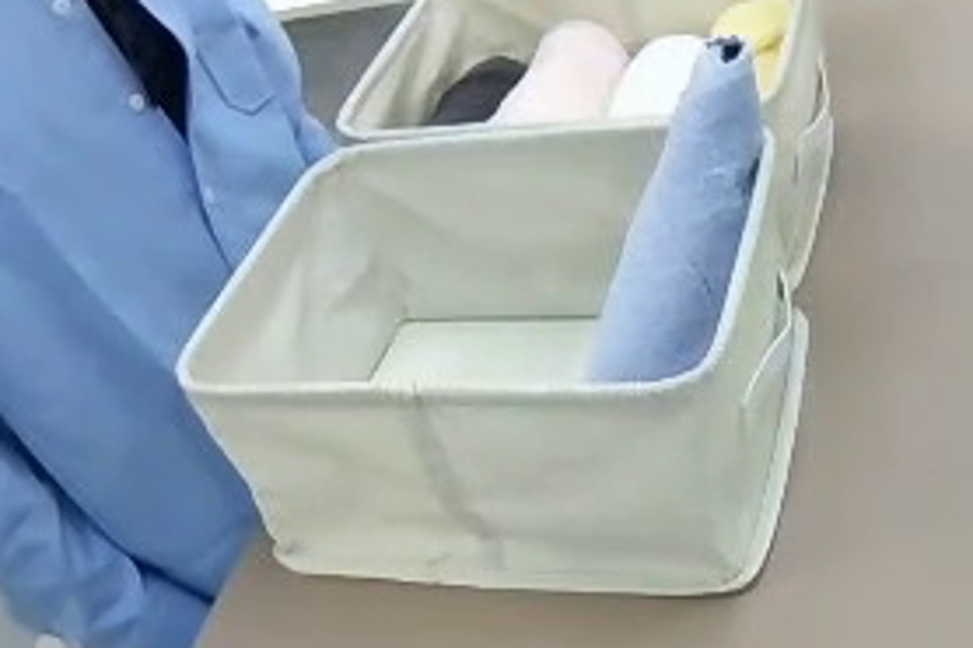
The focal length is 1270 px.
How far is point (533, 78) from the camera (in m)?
0.855
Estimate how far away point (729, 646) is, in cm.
60.3
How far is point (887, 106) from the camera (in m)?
0.907
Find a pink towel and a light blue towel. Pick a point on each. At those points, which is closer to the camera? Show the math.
Pink towel: pixel (579, 61), depth ≈ 86.3 cm
Light blue towel: pixel (680, 250), depth ≈ 62.9 cm
Compare the depths: 62.9 < 86.3
Closer: light blue towel
